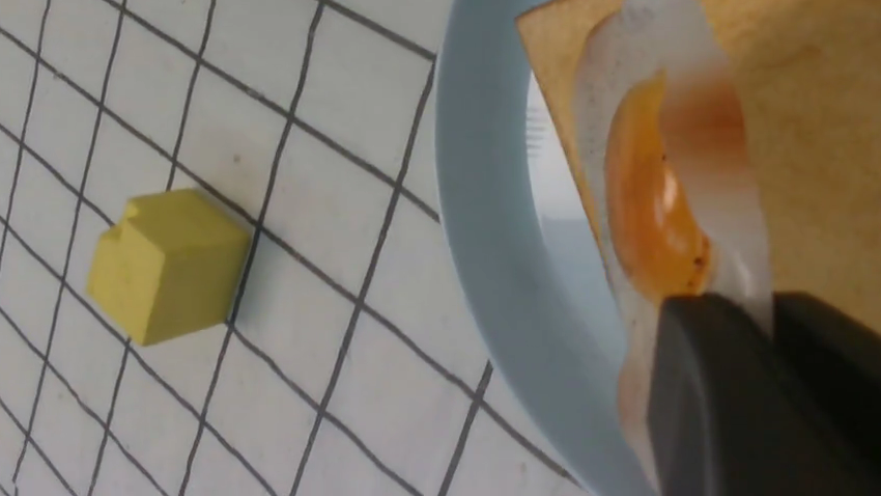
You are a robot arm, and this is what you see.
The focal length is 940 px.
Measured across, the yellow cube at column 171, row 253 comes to 5 cm.
